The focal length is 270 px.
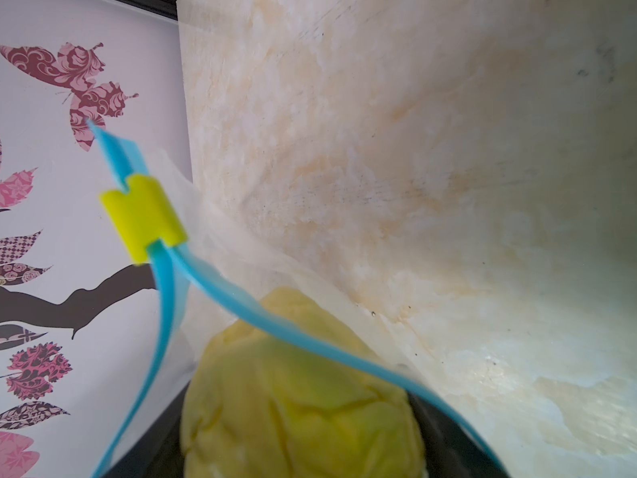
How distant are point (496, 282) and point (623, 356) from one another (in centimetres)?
4.8

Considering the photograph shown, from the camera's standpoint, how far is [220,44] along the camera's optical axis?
362 mm

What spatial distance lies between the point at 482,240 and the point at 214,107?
1.317ft

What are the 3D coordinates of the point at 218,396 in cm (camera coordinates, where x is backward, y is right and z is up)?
(-7.0, -2.6, -3.8)

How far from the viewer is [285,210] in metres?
0.29

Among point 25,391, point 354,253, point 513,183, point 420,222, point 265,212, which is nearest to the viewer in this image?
point 513,183

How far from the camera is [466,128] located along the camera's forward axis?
0.15 meters

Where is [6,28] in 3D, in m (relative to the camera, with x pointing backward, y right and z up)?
(-0.388, -0.503, 0.317)

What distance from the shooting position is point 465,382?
167 millimetres

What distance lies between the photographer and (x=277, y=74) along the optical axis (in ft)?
0.88

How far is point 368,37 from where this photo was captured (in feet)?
0.61

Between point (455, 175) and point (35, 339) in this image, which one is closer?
point (455, 175)

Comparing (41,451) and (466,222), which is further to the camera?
(41,451)

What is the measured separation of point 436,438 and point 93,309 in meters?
0.61

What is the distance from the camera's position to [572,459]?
136 mm

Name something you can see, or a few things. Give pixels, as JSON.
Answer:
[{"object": "yellow slider", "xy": [142, 215]}]

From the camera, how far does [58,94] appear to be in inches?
17.13

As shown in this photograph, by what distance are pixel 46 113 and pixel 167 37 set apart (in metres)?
0.27
